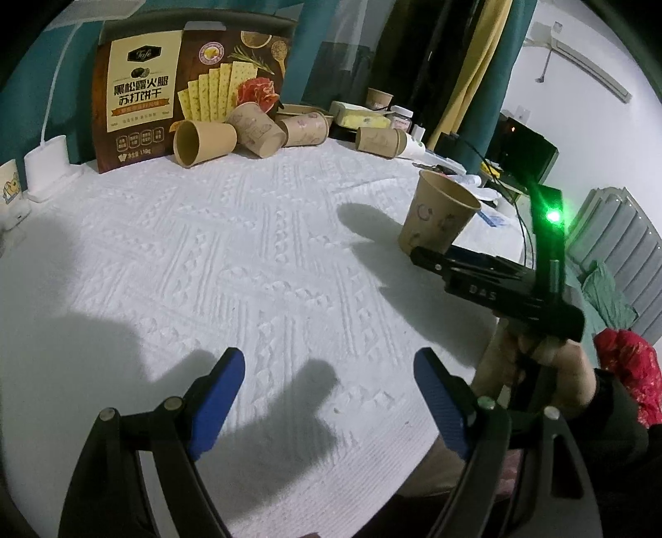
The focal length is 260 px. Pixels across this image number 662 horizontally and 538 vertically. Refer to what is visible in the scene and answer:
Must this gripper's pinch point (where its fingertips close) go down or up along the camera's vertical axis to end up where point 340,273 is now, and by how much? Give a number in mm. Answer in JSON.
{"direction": "up", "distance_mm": 43}

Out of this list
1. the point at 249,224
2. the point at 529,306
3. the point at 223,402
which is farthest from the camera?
the point at 249,224

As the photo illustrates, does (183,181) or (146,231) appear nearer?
(146,231)

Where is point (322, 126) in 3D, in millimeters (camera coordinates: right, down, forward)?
(-11, -292, 411)

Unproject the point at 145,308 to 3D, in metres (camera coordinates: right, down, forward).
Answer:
(-0.129, 0.018, 0.145)

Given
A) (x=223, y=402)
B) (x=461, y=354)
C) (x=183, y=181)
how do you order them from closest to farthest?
(x=223, y=402)
(x=461, y=354)
(x=183, y=181)

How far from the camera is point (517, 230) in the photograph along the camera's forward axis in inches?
18.24

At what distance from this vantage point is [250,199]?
0.269 m

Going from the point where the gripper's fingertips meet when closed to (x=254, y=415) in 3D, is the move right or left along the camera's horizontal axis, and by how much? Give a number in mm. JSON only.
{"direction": "left", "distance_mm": 40}

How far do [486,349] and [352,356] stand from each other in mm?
140

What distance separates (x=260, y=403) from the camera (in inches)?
5.11

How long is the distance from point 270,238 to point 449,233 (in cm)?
17.4

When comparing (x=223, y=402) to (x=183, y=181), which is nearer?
(x=223, y=402)

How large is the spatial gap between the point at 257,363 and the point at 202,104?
1.297 feet

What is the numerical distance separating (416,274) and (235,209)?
20.1cm

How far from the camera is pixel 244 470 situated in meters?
0.100

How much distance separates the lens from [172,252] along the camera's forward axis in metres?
0.187

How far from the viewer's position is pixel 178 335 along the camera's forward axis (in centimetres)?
14.1

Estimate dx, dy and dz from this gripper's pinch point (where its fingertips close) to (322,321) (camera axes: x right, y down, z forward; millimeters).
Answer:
(-4, -7, 51)

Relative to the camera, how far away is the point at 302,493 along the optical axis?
0.099m

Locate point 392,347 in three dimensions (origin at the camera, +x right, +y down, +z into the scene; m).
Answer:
(0.047, 0.048, 0.180)

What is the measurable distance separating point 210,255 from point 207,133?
0.207 metres

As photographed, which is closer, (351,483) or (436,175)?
(351,483)

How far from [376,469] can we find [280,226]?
22.4cm

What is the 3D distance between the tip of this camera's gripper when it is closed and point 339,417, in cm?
4.5

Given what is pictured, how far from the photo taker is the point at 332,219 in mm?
278

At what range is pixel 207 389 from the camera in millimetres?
81
